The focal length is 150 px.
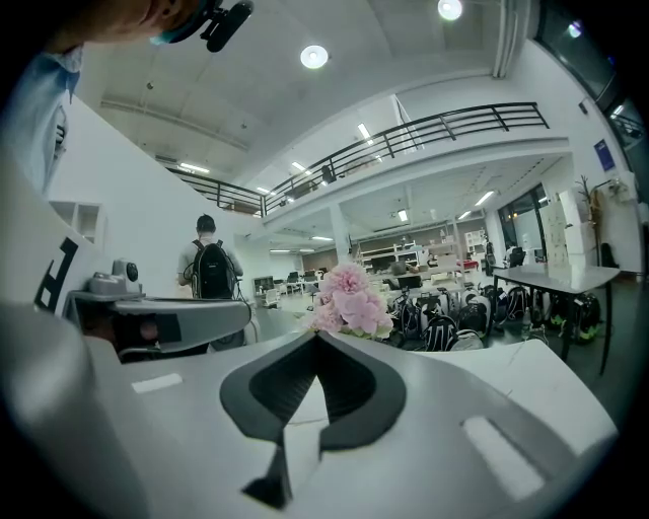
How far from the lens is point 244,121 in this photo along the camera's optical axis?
3.486 meters

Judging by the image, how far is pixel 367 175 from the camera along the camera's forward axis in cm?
260.7

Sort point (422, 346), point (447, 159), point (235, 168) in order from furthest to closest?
point (235, 168)
point (447, 159)
point (422, 346)

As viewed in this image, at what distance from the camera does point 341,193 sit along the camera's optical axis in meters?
3.016

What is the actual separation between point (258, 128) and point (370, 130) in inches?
150.79

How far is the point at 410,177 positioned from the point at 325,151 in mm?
4431

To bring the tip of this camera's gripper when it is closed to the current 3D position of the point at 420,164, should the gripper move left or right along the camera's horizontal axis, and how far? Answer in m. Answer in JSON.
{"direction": "right", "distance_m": 1.729}

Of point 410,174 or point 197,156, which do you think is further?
point 197,156

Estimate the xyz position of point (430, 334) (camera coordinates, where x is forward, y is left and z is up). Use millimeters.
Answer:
(1199, -1054, -756)

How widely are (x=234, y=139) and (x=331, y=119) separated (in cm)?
336.1

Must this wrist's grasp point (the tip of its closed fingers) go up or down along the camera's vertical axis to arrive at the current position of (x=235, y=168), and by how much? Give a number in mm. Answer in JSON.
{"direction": "up", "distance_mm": 3598}

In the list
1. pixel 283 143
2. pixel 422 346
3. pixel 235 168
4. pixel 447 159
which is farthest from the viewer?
pixel 235 168

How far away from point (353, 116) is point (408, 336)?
5905mm

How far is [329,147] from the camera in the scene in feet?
17.089

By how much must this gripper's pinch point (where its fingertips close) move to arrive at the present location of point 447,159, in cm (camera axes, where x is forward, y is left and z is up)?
(177.9, -214.2, 168.4)

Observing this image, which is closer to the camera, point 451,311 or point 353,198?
point 451,311

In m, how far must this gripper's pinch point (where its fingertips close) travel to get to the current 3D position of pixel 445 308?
2.457

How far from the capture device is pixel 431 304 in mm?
1678

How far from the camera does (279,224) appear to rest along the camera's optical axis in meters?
4.048

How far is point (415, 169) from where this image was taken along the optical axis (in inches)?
87.23

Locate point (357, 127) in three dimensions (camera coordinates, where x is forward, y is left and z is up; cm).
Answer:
(426.6, -124.1, 443.2)

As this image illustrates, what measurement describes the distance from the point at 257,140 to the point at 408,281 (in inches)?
241.65

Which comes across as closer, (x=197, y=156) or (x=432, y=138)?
(x=432, y=138)

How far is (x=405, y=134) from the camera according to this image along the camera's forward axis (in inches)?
93.46

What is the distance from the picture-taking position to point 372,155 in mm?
3023

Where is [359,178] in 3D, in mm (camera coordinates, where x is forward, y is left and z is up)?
(2701, -730, 1478)

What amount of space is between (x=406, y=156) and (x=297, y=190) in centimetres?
286.4
